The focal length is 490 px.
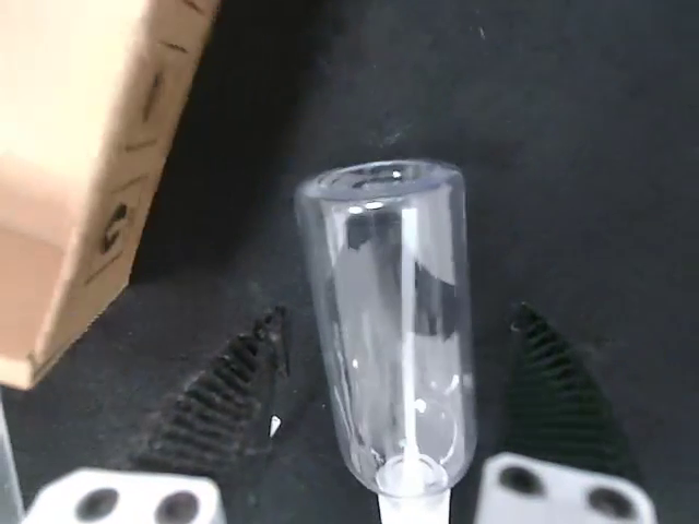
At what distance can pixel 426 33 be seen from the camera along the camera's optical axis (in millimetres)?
129

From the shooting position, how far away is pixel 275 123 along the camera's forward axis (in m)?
0.14

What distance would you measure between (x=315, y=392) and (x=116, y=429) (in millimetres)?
67

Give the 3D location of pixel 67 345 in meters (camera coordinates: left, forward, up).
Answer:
(0.062, 0.112, -0.020)

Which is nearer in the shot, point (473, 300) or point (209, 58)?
point (209, 58)

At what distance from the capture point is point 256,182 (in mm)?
140

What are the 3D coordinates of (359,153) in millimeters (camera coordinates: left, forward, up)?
(-5, 138, 29)

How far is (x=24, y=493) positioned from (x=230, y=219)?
0.13 meters

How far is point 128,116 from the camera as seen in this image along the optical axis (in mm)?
91

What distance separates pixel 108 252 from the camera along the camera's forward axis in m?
0.12

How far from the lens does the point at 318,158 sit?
13.8 cm

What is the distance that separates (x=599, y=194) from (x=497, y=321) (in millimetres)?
48

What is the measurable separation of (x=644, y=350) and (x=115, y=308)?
0.17 metres

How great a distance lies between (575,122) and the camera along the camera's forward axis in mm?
137

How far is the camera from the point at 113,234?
0.367 feet

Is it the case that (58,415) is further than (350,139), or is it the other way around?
(58,415)
